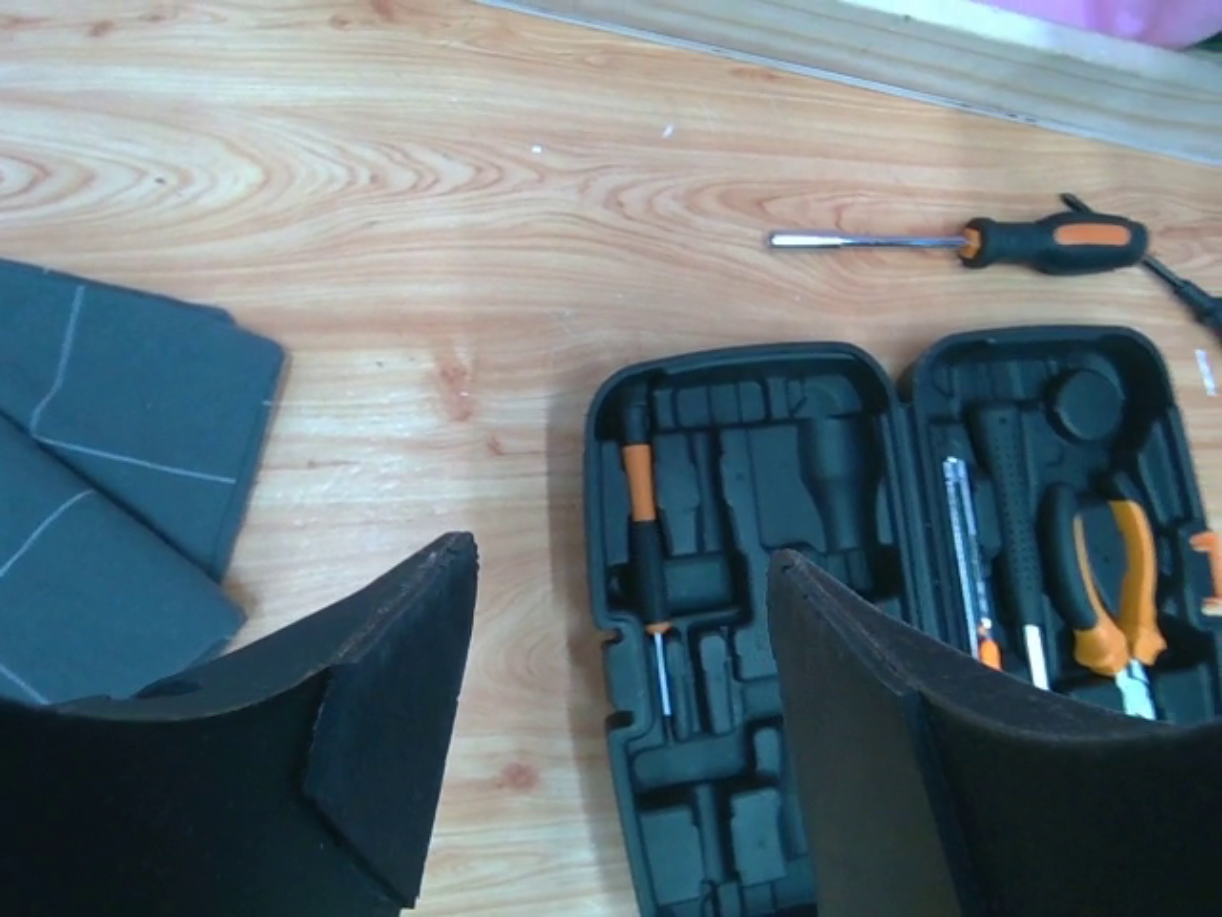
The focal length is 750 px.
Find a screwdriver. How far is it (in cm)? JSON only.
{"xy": [1062, 243], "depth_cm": 36.2}
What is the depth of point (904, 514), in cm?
33.0
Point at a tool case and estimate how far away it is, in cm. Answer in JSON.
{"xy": [783, 444], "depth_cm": 33.6}
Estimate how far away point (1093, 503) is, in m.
0.360
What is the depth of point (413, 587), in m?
0.112
